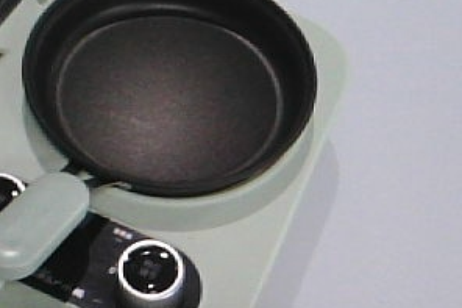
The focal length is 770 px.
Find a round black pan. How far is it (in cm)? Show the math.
Pixel: (172, 77)
Edges: (24, 80), (316, 80)
Apparent size = 316 − 24 = 292 px
Physical size ≈ 16.3 cm
Distance from the camera = focal length × physical size / apparent size = 770 × 16.3 / 292 = 43.0 cm
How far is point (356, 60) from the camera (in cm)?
55.3
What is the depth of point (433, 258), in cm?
46.6
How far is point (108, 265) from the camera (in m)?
0.38
